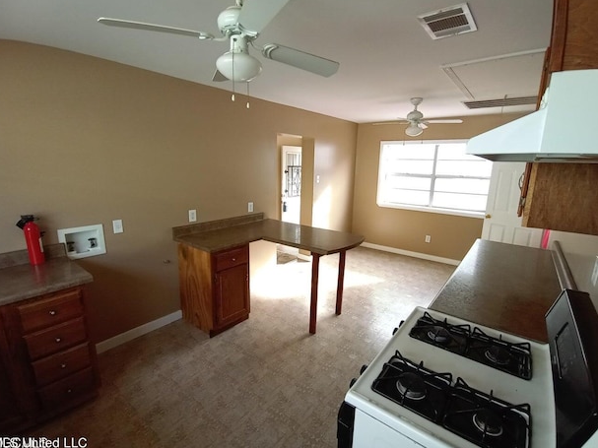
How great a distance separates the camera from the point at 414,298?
354 cm

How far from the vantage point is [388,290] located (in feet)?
12.3

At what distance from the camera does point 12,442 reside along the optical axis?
1666mm

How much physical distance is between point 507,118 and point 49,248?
5.50 m

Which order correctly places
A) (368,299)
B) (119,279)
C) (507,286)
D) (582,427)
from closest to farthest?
(582,427)
(507,286)
(119,279)
(368,299)

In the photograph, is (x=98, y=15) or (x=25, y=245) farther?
(x=25, y=245)

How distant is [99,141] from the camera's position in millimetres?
2262

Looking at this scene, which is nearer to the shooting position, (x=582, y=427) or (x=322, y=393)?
(x=582, y=427)

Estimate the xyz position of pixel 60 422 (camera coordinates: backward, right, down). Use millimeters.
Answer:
(-1798, -1513, 1266)

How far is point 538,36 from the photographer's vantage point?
163cm

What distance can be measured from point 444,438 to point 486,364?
0.43 metres

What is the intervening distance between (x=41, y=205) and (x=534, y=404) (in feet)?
9.58

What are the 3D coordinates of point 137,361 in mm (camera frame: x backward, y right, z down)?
(-2349, -1343, 1150)

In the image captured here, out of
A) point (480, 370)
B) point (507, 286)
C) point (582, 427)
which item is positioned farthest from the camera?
point (507, 286)

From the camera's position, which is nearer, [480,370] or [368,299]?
[480,370]

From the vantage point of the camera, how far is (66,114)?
209 centimetres

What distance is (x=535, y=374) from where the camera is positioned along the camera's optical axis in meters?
1.00

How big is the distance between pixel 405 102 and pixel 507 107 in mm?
1409

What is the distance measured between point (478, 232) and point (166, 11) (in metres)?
4.83

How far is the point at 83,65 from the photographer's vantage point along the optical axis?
83.1 inches

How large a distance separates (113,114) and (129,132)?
16 centimetres

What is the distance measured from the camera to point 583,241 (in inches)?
63.1

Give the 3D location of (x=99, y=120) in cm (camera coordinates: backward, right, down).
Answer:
(-225, -156, -81)
